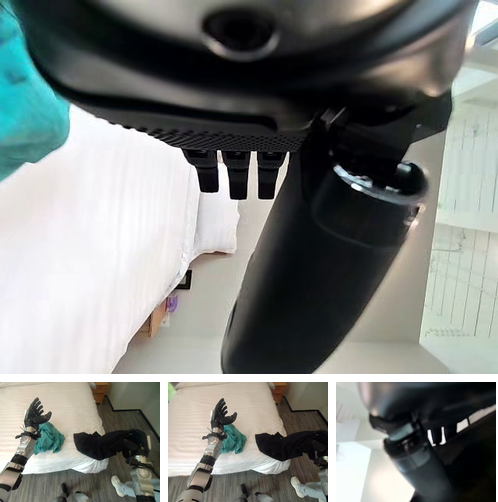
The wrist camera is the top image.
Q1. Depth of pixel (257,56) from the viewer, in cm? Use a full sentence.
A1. Judging by eye, pixel (257,56) is 4.8 cm from the camera.

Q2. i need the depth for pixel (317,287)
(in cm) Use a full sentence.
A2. The z-distance from the camera to pixel (317,287) is 7.7 cm.

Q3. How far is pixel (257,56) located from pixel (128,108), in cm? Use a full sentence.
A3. distance from pixel (257,56) to pixel (128,108) is roughly 3.6 cm

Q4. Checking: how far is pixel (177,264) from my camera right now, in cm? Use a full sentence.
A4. The z-distance from the camera to pixel (177,264) is 86.4 cm.

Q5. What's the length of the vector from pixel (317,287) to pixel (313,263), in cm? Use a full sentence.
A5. In the real scene, pixel (317,287) and pixel (313,263) are separated by 0.9 cm, point to point.

